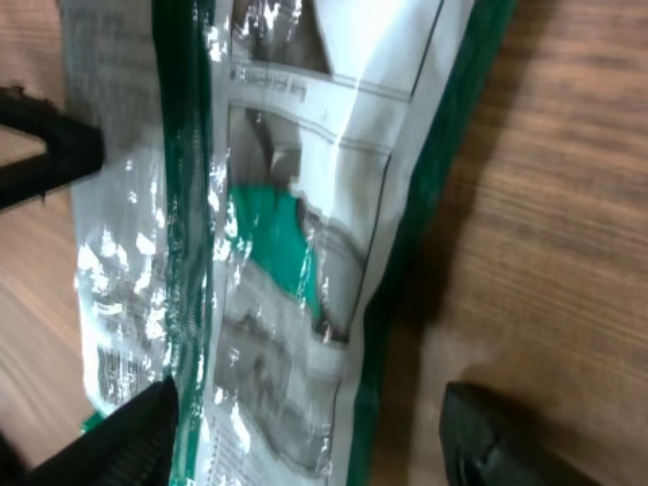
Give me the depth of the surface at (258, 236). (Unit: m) 0.103 meters
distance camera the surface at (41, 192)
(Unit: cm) 13.3 centimeters
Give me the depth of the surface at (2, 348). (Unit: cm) 31.4 centimeters
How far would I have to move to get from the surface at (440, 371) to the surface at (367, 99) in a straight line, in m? 0.061 meters
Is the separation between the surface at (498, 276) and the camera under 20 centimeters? yes
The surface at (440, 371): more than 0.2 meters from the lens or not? no
